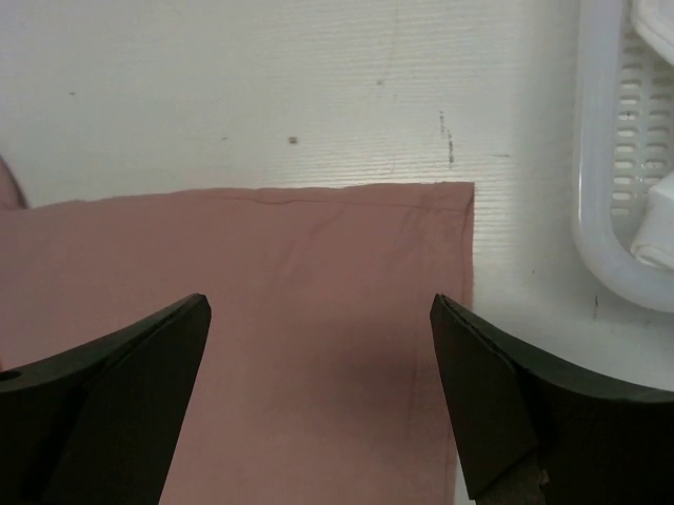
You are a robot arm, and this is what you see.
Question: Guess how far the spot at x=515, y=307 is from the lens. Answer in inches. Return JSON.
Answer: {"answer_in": 10.3}

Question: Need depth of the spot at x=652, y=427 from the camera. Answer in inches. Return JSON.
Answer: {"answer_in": 1.9}

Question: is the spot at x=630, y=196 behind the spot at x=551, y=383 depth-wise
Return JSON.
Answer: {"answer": true}

